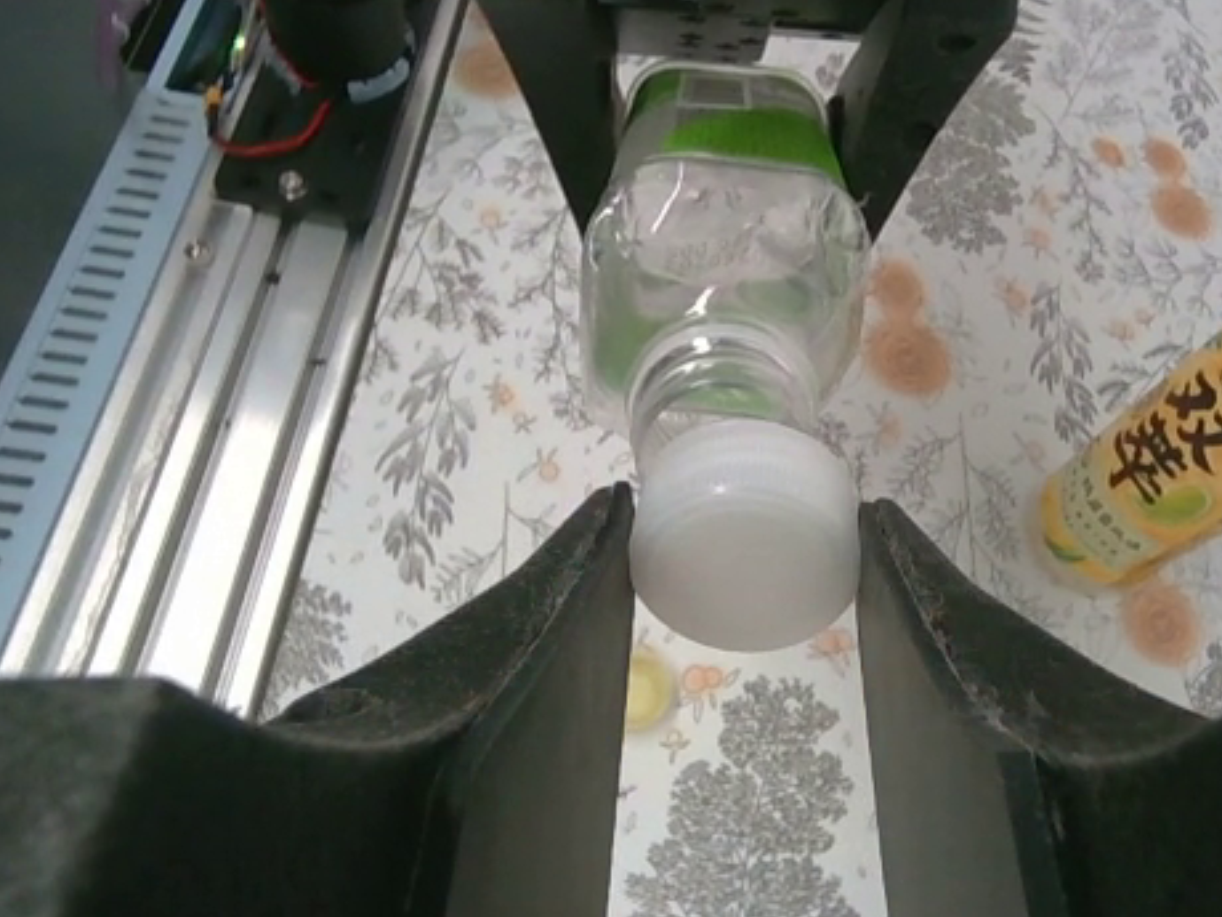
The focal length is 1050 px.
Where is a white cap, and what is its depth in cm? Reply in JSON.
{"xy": [745, 538], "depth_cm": 13.8}
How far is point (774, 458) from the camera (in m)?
0.139
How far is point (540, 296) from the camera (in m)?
0.498
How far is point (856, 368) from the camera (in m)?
0.518
